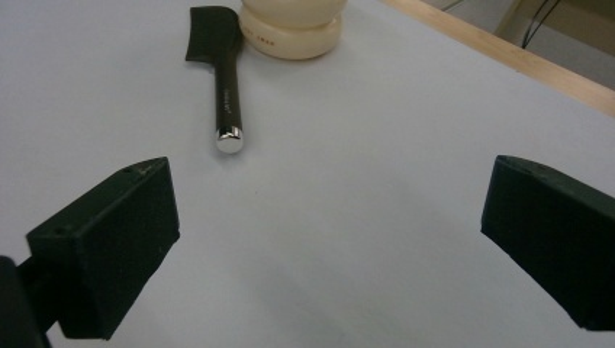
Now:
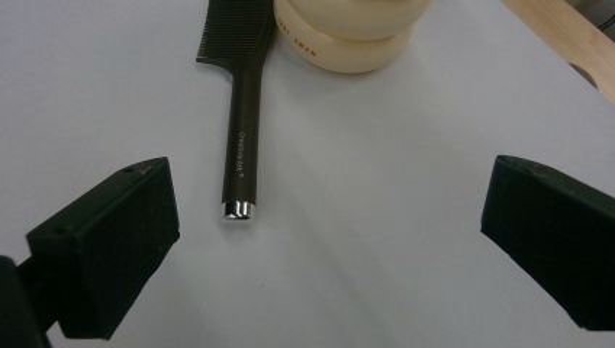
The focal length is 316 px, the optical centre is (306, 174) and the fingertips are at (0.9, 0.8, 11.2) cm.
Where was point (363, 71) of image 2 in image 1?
[313, 57]
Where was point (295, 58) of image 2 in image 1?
[260, 56]
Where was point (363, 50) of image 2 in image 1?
[308, 35]
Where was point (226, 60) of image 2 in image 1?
[208, 56]
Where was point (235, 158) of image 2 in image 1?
[223, 103]
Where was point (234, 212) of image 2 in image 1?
[226, 133]
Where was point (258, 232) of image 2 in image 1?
[248, 160]
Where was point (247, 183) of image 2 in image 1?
[234, 117]
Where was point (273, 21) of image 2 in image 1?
[239, 30]
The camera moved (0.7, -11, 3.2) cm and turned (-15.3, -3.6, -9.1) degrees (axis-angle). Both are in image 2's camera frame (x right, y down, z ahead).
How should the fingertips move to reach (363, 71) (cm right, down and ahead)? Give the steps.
Same point in image 1: (313, 57)
Lens distortion: small
With the camera's turn undone = (313, 57) rotated by (15.3, 3.6, 9.1) degrees = (364, -48)
Parallax in y = -48 - 71 = -119 px
Pixels from centre = -48 - 174 = -222 px
Depth = (focal length * move down - pixels from centre * move ahead) / parallax = (316 * (-11) - (-222) * 3.2) / (-119) = (-3476 - (-710.4)) / (-119) = -2765.6 / (-119) = 23.2 cm
Right of the camera = (x - centre x) * depth / focal length = (363 - 306) * 23.2 / 316 = 4.2 cm
Down from the camera = (y - centre y) * depth / focal length = (71 - 174) * 23.2 / 316 = -7.6 cm
From the fingertips = (right, down, depth) - fingertips = (4.2, -7.6, 23.2) - (0.9, 0.8, 11.2) = (3.3, -8.4, 12.0) cm
Between the fingers? no
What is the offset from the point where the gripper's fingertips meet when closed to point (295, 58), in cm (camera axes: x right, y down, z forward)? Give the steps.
Same point in image 1: (260, 56)
Lens distortion: small
With the camera's turn undone = (260, 56) rotated by (15.3, 3.6, 9.1) degrees = (304, -58)
Parallax in y = -58 - 58 = -116 px
Pixels from centre = -58 - 174 = -232 px
Depth = (focal length * move down - pixels from centre * move ahead) / parallax = (316 * (-11) - (-232) * 3.2) / (-116) = (-3476 - (-742.4)) / (-116) = -2733.6 / (-116) = 23.6 cm
Right of the camera = (x - centre x) * depth / focal length = (295 - 306) * 23.6 / 316 = -0.8 cm
Down from the camera = (y - centre y) * depth / focal length = (58 - 174) * 23.6 / 316 = -8.7 cm
From the fingertips = (right, down, depth) - fingertips = (-0.8, -8.7, 23.6) - (0.9, 0.8, 11.2) = (-1.7, -9.5, 12.4) cm
Between the fingers? no
